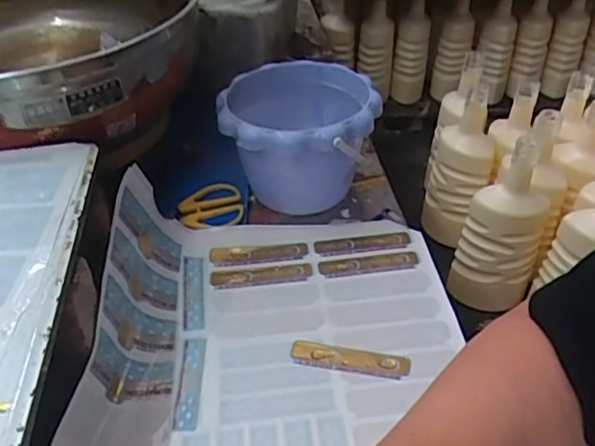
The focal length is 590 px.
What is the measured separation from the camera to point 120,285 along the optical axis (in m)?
0.451

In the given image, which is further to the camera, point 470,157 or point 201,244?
point 470,157

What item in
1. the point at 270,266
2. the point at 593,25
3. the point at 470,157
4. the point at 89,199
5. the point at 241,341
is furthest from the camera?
the point at 593,25

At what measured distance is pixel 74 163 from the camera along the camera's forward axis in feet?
1.451

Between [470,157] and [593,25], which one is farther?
[593,25]

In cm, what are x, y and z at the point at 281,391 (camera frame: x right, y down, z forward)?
(-1.2, 12.7, 44.5)

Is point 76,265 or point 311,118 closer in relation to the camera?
point 76,265

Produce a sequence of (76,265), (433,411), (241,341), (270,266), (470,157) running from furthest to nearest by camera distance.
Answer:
(470,157) > (270,266) > (241,341) > (76,265) > (433,411)

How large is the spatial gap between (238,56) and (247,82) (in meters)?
0.095

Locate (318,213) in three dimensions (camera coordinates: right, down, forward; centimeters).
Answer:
(2.2, -1.0, 59.7)

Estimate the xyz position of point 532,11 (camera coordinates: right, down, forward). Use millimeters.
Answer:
(580, -522, 1460)

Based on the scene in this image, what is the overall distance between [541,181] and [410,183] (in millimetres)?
415

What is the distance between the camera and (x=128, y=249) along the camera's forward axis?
47.1 centimetres

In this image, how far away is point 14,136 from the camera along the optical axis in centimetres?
45.9

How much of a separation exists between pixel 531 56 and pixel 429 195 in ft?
2.308

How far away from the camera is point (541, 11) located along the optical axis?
1.444m

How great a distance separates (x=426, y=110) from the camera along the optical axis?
1.411 m

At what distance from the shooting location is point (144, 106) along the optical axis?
1.674 ft

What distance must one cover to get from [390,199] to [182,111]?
0.832 feet

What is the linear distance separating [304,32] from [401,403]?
681mm

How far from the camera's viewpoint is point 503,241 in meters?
0.763

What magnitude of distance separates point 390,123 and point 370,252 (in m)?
0.928

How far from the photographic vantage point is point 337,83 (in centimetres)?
59.6
